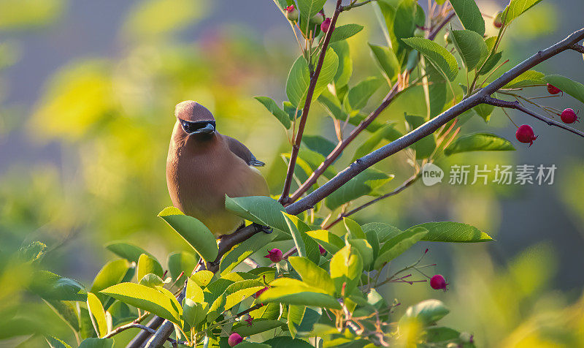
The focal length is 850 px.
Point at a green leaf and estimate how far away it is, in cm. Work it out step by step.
Pixel: (147, 300)
Edges: (104, 289), (182, 312)
Size in pixels = √((182 − 104)² + (312 − 289)²) = 81 px
Real size ≈ 4.5 cm
Depth = focal length × real size / size in pixels = 850 × 4.5 / 81 = 47.2 cm
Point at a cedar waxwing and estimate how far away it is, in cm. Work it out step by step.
Pixel: (209, 169)
Edges: (181, 103), (233, 230)
Size in pixels = √((233 − 181)² + (230 − 103)²) = 137 px
Real size ≈ 9.5 cm
Depth = focal length × real size / size in pixels = 850 × 9.5 / 137 = 58.9 cm
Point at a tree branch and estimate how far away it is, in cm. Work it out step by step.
Pixel: (360, 127)
Edges: (294, 200), (453, 12)
Size in pixels = √((453 − 294)² + (200 − 12)²) = 246 px
Real size ≈ 17.0 cm
Depth = focal length × real size / size in pixels = 850 × 17.0 / 246 = 58.7 cm
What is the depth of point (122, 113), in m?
0.747
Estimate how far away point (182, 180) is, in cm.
58.3
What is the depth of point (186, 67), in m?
0.776
